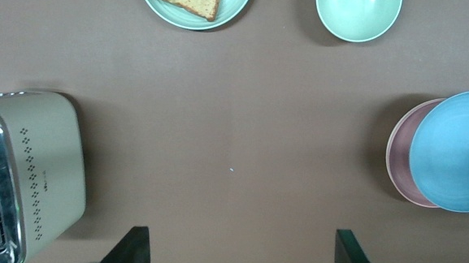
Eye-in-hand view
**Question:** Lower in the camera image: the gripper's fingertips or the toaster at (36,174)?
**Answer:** the gripper's fingertips

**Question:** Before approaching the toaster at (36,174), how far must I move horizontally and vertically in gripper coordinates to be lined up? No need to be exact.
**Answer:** 31 cm left, 3 cm down

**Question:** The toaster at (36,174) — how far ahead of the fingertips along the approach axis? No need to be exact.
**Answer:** 28 cm

